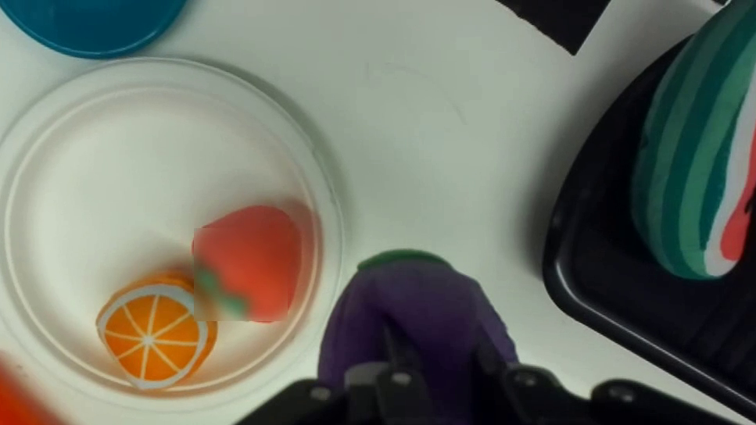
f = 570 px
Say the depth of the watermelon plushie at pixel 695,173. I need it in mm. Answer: 245 mm
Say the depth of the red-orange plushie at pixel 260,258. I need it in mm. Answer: 262 mm
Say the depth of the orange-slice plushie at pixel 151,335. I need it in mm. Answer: 262 mm
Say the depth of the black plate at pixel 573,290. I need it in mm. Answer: 291 mm
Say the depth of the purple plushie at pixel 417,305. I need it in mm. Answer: 158 mm
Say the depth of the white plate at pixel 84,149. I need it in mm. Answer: 286 mm
